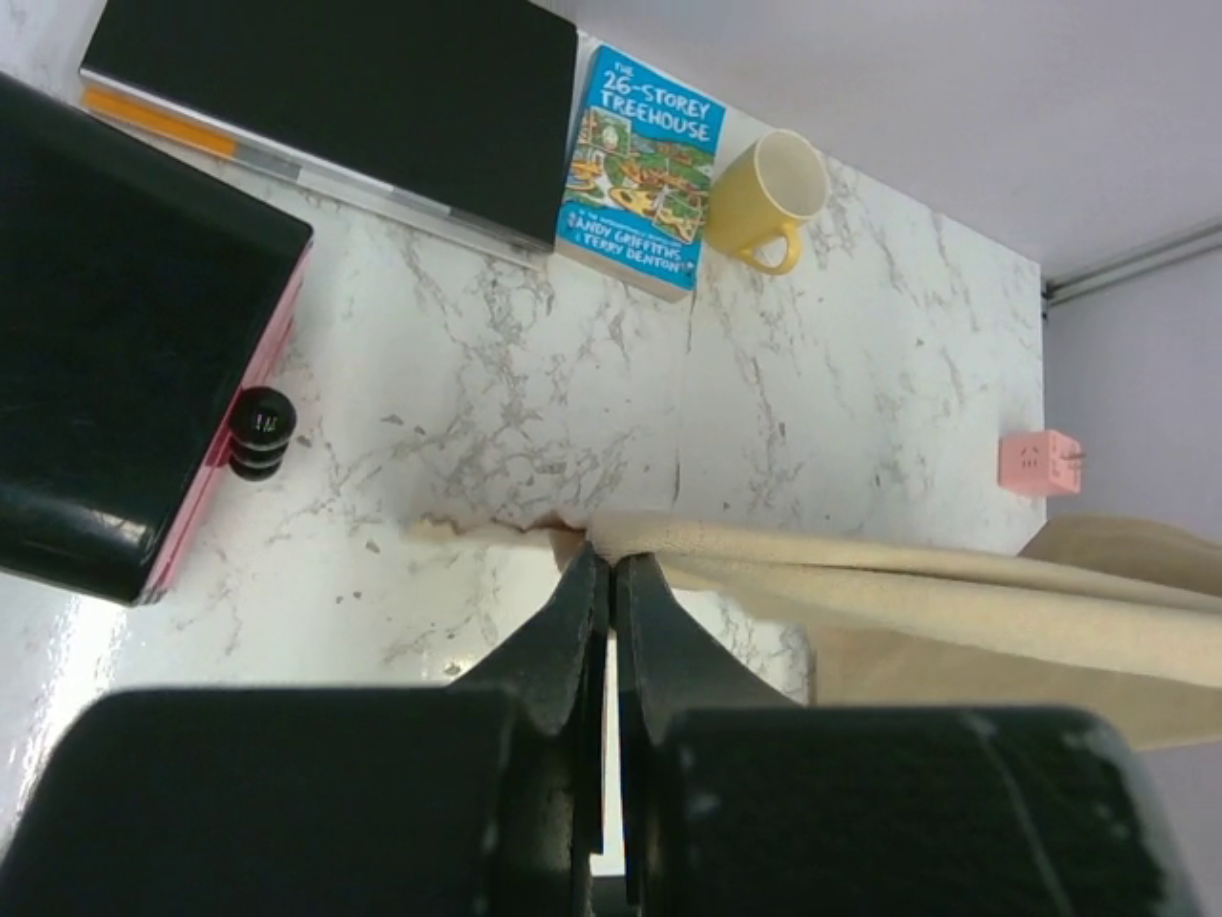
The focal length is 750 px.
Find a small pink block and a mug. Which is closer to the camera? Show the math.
Small pink block: at (1041, 463), depth ≈ 81.0 cm
Mug: at (774, 186), depth ≈ 64.8 cm
Compare the depths: 64.8 < 81.0
Answer: mug
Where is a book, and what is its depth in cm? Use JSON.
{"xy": [634, 201], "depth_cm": 64.0}
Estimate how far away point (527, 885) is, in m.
0.047
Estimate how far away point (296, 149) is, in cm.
49.9
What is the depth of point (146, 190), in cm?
32.3
